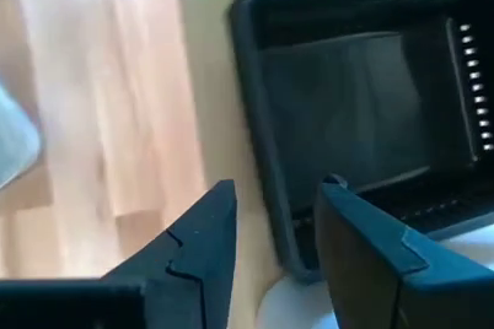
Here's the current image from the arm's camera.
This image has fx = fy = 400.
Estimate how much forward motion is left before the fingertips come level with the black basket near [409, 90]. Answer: 15.4 cm
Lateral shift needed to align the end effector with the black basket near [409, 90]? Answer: 9.8 cm right
